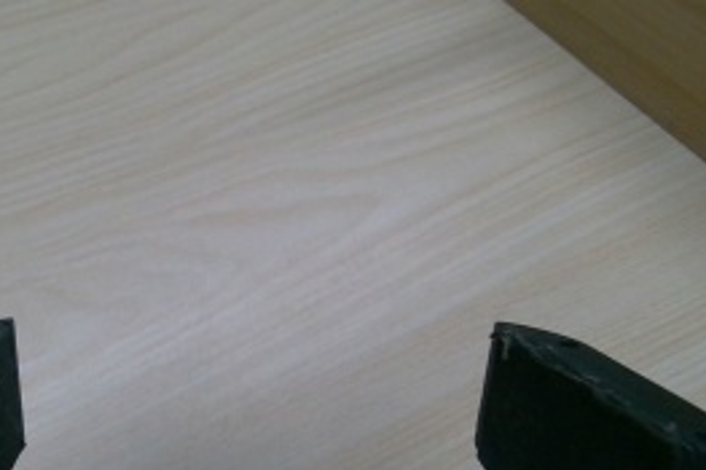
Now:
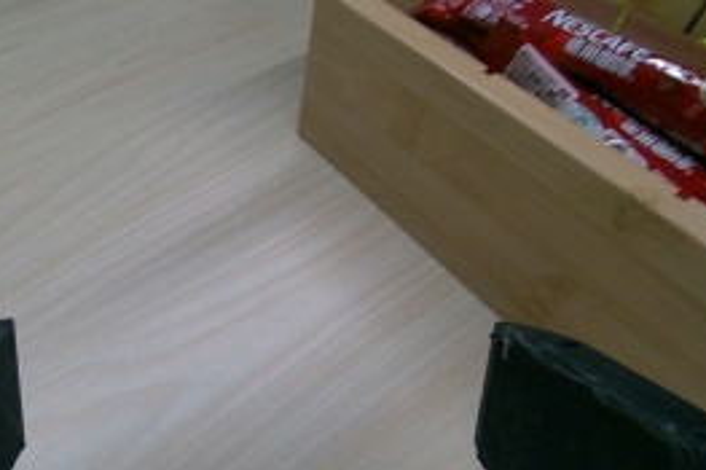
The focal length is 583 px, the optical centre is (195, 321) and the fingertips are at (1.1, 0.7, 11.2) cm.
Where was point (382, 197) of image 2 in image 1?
[592, 53]
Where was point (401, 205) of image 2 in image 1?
[616, 58]
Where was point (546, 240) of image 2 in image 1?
out of view
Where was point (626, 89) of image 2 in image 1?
out of view
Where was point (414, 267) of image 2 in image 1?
[626, 122]
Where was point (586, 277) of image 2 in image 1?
out of view
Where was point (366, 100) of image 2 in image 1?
out of view
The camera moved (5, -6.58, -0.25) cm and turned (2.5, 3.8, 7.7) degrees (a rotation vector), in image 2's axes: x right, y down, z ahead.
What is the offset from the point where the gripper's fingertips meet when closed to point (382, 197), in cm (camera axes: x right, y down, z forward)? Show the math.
In image 1: (592, 53)
Lens distortion: small
Without the rotation = (592, 53) rotated by (-2.5, -3.8, -7.7) degrees = (496, 48)
Disparity in y = 48 - 197 = -149 px
Pixels from centre = 48 - 321 = -273 px
Depth = (focal length * move down - pixels from centre * move ahead) / disparity = (583 * (-6.58) - (-273) * (-0.25)) / (-149) = (-3836.14 - 68.25) / (-149) = -3904.39 / (-149) = 26.2 cm
Right of the camera = (x - centre x) * depth / focal length = (382 - 195) * 26.2 / 583 = 8.4 cm
Down from the camera = (y - centre y) * depth / focal length = (197 - 321) * 26.2 / 583 = -5.6 cm
From the fingertips = (right, down, depth) - fingertips = (8.4, -5.6, 26.2) - (1.1, 0.7, 11.2) = (7.3, -6.3, 15.0) cm
Between the fingers? no
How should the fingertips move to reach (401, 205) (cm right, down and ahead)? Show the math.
In image 1: (616, 58)
Lens distortion: small
Without the rotation = (616, 58) rotated by (-2.5, -3.8, -7.7) degrees = (518, 50)
Disparity in y = 50 - 205 = -155 px
Pixels from centre = 50 - 321 = -271 px
Depth = (focal length * move down - pixels from centre * move ahead) / disparity = (583 * (-6.58) - (-271) * (-0.25)) / (-155) = (-3836.14 - 67.75) / (-155) = -3903.89 / (-155) = 25.2 cm
Right of the camera = (x - centre x) * depth / focal length = (401 - 195) * 25.2 / 583 = 8.9 cm
Down from the camera = (y - centre y) * depth / focal length = (205 - 321) * 25.2 / 583 = -5.0 cm
From the fingertips = (right, down, depth) - fingertips = (8.9, -5.0, 25.2) - (1.1, 0.7, 11.2) = (7.8, -5.7, 14.0) cm
Between the fingers? no
